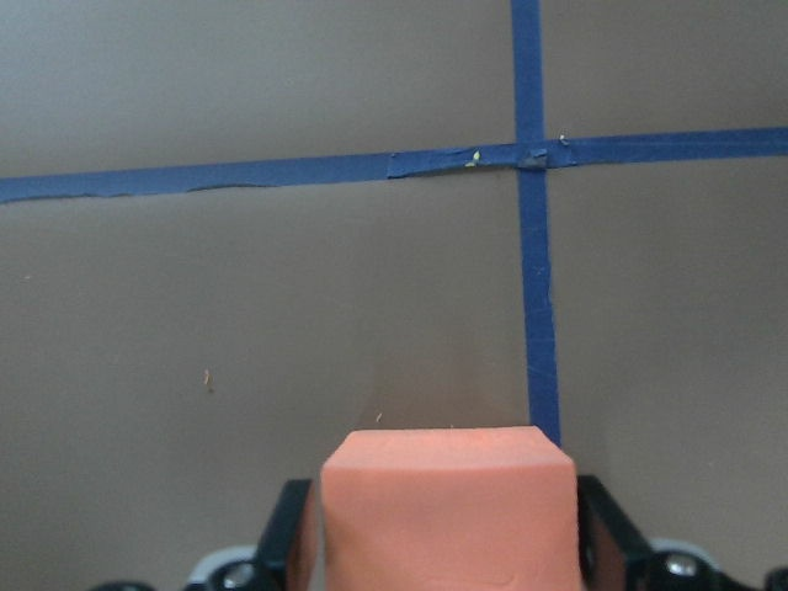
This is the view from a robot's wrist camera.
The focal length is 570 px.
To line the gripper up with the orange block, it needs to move 3 millimetres left.
